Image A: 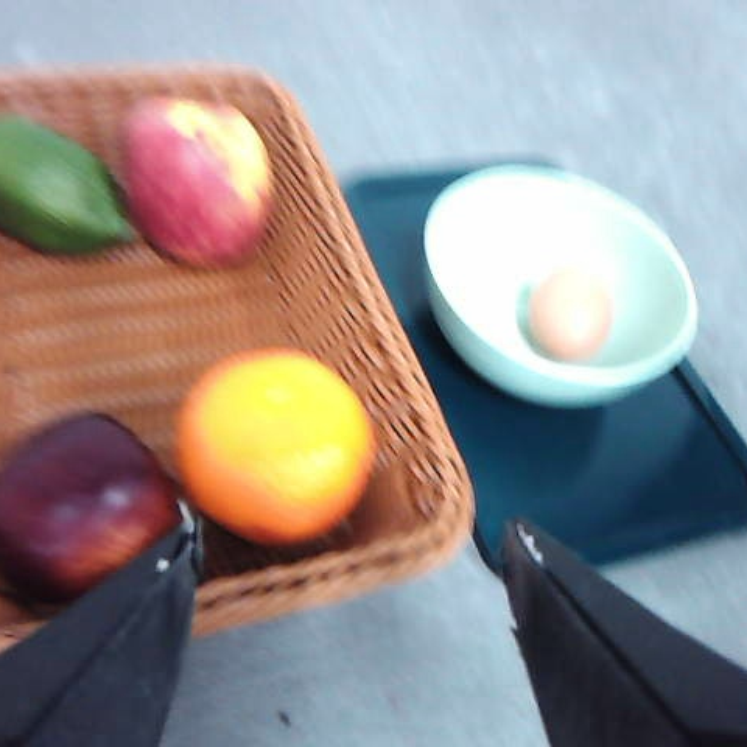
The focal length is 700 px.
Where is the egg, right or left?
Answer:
Right.
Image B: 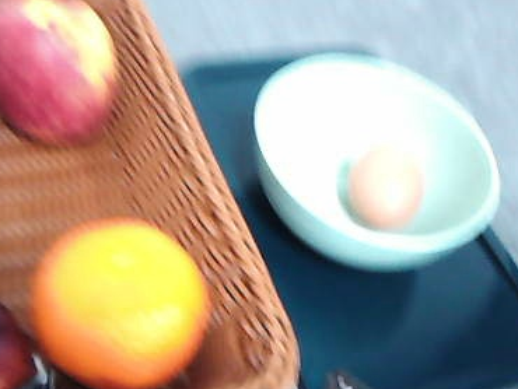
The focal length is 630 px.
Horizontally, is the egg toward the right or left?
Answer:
Right.
